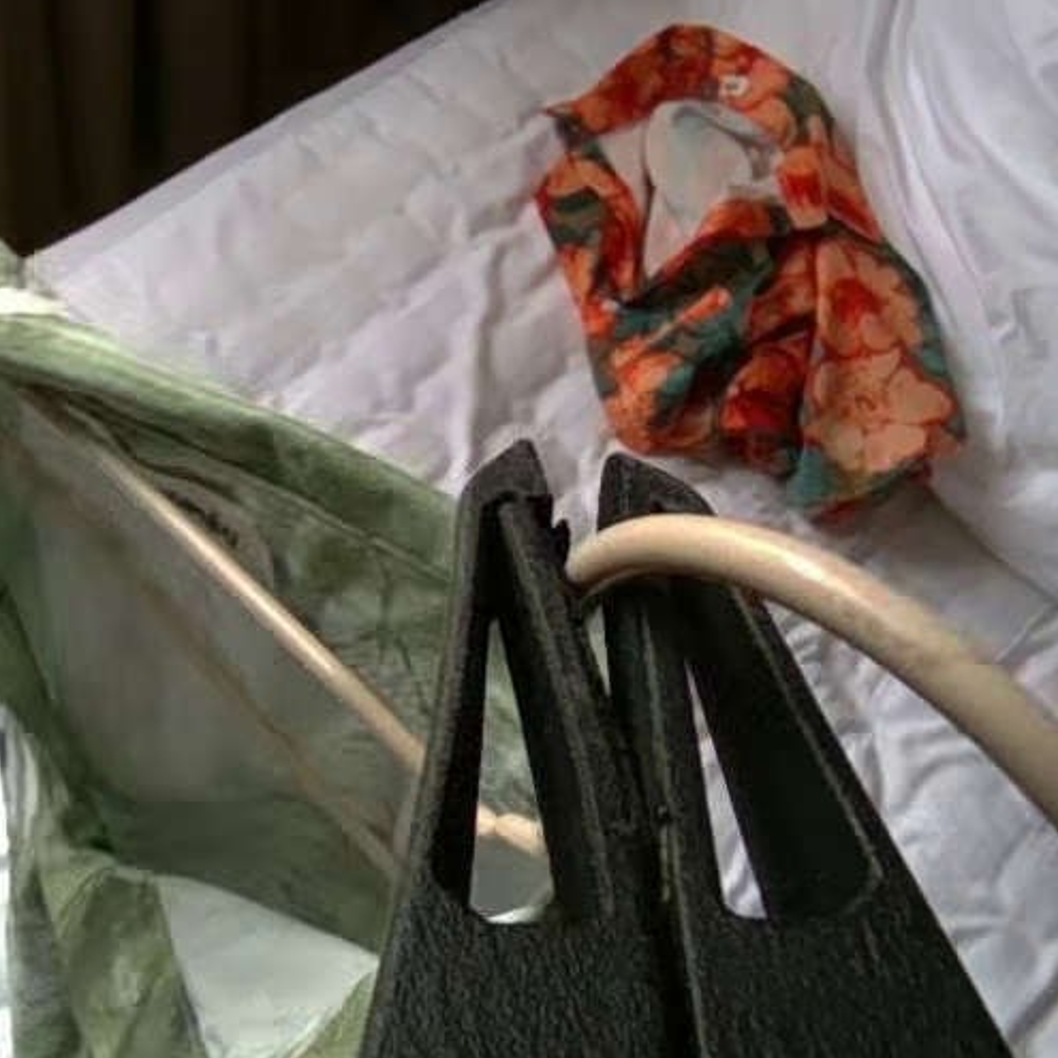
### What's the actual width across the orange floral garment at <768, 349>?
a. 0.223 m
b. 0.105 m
a

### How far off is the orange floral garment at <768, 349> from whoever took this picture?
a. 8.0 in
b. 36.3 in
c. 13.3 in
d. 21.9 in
b

